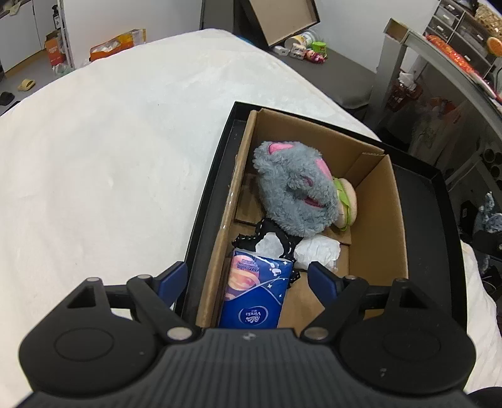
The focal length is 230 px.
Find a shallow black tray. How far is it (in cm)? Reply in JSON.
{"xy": [433, 243], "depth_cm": 29.5}
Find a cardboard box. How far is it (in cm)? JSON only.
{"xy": [373, 248], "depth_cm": 20.8}
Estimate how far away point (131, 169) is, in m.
0.27
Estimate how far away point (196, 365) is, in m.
0.05
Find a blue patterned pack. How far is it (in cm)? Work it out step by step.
Position in the image: (257, 287)
Edges: (226, 287), (283, 300)
Size in pixels = √((283 - 226)² + (300 - 287)²) = 58 px
Real size ≈ 4.8 cm
Distance from the camera = focal length × real size / size in pixels = 230 × 4.8 / 58 = 19.0 cm
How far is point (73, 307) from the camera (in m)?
0.07
